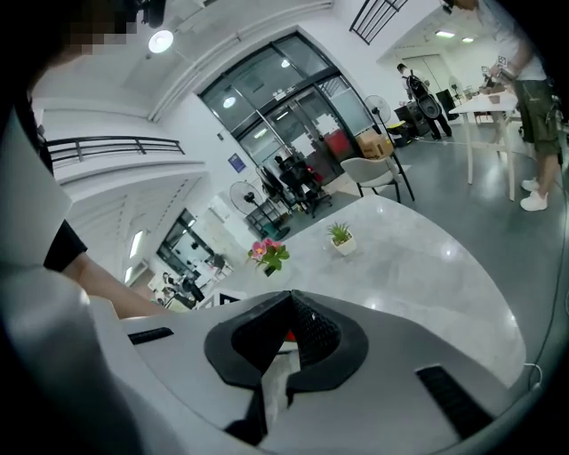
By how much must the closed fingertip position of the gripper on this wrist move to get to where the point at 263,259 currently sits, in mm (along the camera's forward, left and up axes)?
(267, 74, -40)

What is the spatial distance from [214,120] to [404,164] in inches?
172.31

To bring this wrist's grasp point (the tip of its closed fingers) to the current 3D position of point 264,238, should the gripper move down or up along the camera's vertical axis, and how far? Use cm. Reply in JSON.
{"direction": "down", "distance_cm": 27.3}

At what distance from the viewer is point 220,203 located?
3.202 m

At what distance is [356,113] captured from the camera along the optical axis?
2882 millimetres

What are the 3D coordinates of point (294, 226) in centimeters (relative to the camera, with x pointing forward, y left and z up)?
(282.9, -6.1, 0.8)

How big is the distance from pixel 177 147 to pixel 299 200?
361.2 cm

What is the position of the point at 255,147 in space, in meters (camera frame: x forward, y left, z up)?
(3.208, 0.964, 2.116)

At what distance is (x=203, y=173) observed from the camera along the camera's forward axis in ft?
9.921

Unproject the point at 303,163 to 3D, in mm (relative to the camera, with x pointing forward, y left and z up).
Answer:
(2155, -199, 1063)

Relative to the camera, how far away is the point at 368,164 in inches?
38.72

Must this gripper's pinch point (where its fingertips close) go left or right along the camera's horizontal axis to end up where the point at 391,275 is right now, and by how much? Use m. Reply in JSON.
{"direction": "right", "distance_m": 0.209}

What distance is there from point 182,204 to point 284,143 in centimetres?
354.3

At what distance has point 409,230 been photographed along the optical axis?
26.5 centimetres

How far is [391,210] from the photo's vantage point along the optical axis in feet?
1.163

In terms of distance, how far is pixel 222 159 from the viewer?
10.042 feet

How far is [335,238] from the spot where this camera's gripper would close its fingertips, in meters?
0.275

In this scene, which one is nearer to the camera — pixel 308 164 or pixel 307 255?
pixel 307 255

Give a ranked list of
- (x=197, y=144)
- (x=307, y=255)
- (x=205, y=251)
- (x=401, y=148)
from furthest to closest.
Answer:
(x=205, y=251)
(x=197, y=144)
(x=401, y=148)
(x=307, y=255)

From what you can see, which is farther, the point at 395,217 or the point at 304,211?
the point at 304,211

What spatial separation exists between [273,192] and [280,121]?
1929 mm

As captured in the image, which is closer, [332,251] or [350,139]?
[332,251]

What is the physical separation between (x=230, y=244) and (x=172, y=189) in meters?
2.226

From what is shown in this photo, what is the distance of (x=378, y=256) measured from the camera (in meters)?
0.281

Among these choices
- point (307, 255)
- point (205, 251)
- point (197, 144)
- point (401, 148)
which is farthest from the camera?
point (205, 251)

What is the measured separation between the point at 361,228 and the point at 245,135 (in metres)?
3.894

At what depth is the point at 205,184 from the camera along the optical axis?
3279 mm
